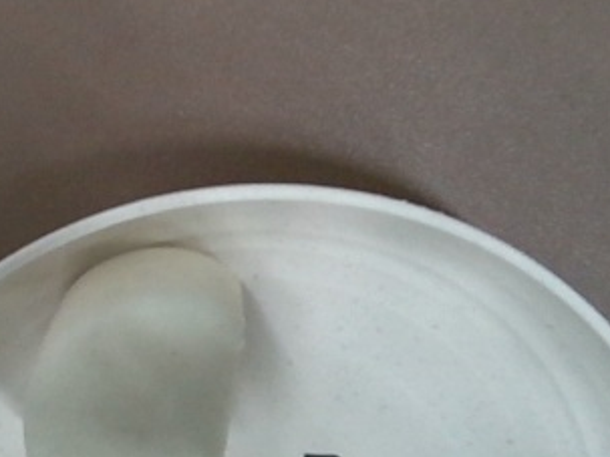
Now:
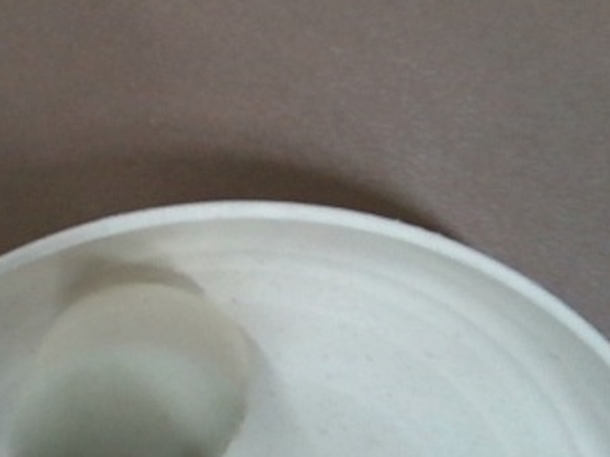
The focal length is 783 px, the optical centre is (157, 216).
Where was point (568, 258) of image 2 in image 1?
[562, 238]
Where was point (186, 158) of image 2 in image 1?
[211, 147]
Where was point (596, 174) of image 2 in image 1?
[588, 160]
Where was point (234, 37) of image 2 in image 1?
[255, 37]
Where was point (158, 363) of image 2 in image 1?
[189, 330]
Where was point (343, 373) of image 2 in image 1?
[355, 344]
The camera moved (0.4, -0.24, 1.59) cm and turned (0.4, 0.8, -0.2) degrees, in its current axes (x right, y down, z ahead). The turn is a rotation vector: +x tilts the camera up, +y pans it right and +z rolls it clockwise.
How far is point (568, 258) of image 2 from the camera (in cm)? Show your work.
Same point in image 1: (562, 238)
Lens distortion: small
With the camera's turn undone = (562, 238) rotated by (-0.4, -0.8, 0.2) degrees = (548, 245)
Parallax in x = 548 - 568 = -20 px
Pixels from centre = 548 - 157 = 391 px
Depth = (focal length × move right - pixels from centre × move ahead) / parallax = (783 × 0.4 - 391 × 1.59) / (-20) = (313.2 - 621.69) / (-20) = -308.49 / (-20) = 15.4 cm
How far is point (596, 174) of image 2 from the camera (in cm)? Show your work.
Same point in image 1: (588, 160)
Lens distortion: small
With the camera's turn undone = (588, 160) rotated by (-0.4, -0.8, 0.2) degrees = (574, 167)
Parallax in x = 574 - 596 = -22 px
Pixels from centre = 574 - 157 = 417 px
Depth = (focal length × move right - pixels from centre × move ahead) / parallax = (783 × 0.4 - 417 × 1.59) / (-22) = (313.2 - 663.03) / (-22) = -349.83 / (-22) = 15.9 cm
